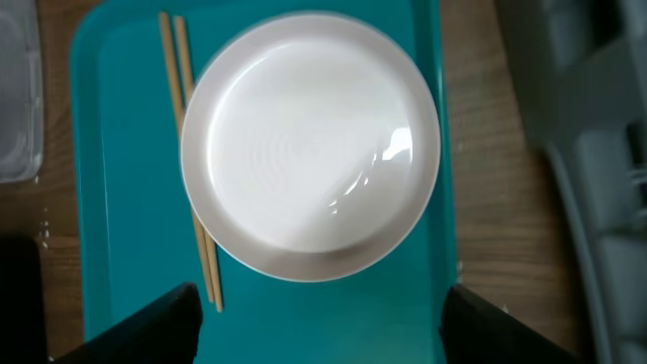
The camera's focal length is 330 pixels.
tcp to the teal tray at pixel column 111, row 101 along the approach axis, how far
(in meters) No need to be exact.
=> Estimated 0.22 meters.
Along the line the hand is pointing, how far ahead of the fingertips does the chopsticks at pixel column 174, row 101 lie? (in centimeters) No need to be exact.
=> About 20 centimeters, forward only.
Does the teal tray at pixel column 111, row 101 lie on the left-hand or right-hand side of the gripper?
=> Looks like left.
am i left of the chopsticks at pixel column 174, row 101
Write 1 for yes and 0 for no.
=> 0
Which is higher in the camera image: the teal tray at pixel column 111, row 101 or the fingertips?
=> In the camera image, the teal tray at pixel column 111, row 101 appears higher than the fingertips.
